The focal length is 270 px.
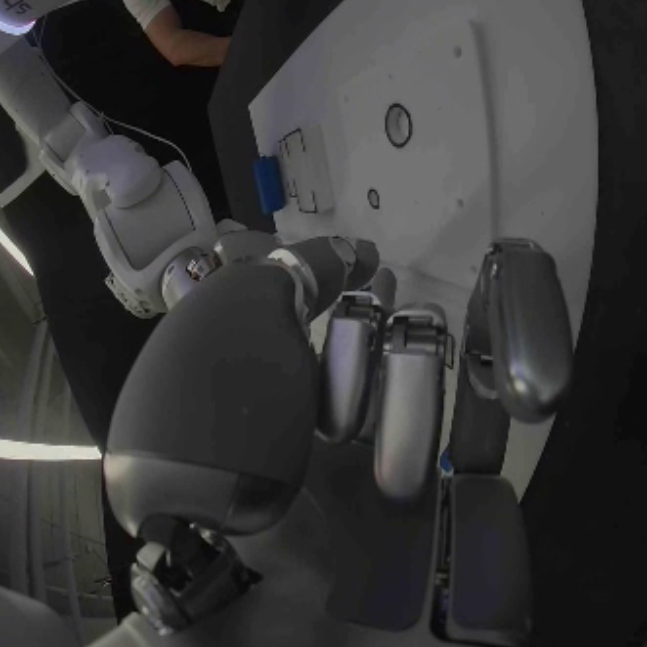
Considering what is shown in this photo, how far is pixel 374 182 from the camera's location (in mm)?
176

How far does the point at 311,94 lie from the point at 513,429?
0.272 meters

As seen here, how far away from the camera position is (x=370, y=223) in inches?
7.77

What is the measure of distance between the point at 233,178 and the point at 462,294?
1.723ft

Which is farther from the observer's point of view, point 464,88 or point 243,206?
point 243,206

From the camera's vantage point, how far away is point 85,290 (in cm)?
76.5

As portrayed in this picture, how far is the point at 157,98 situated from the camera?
731mm

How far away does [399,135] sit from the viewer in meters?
0.140

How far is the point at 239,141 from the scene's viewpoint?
1.350 feet

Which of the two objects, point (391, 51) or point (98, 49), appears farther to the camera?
point (98, 49)

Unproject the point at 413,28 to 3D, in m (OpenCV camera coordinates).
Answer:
(0.054, -0.128, 0.102)

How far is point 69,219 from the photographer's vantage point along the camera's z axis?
0.670 m

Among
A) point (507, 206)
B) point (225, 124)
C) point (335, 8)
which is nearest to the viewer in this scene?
point (507, 206)

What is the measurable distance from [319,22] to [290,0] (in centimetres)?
5.6

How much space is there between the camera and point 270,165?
0.294 metres

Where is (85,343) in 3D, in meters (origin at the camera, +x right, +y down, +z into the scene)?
(-0.984, 0.099, 0.814)

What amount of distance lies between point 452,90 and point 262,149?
0.296 meters

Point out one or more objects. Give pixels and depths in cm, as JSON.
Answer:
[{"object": "blue block", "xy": [266, 184], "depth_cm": 30.1}]
